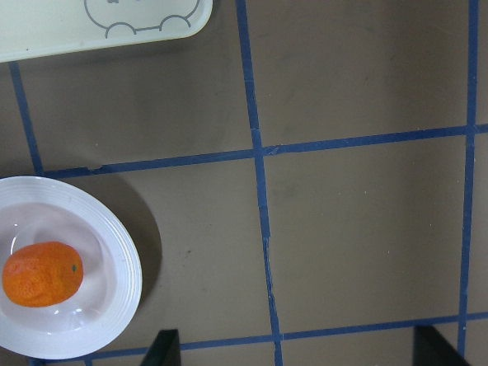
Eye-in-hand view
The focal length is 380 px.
<question>Would the plate at column 43, row 209 have to move leftward in the picture to reach its centre?</question>
<answer>no</answer>
<question>Were the orange at column 43, row 274 dragged directly away from the gripper, would it drift right or left in this view?</question>
<answer>left</answer>
<question>If the image were rotated 180 degrees, which side would the orange at column 43, row 274 be on, right or left?</question>
<answer>right</answer>
